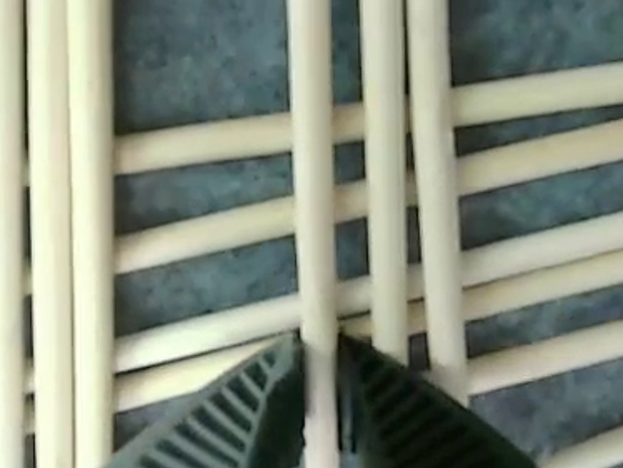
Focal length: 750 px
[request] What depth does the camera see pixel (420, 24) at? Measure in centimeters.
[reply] 9.6 centimeters
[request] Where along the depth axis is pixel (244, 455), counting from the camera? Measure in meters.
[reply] 0.096 meters
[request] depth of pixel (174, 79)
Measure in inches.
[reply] 4.1 inches
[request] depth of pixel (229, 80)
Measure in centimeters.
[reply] 10.3 centimeters
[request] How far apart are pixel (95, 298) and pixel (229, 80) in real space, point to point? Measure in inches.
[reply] 1.4 inches
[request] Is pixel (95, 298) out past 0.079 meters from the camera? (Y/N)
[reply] Y
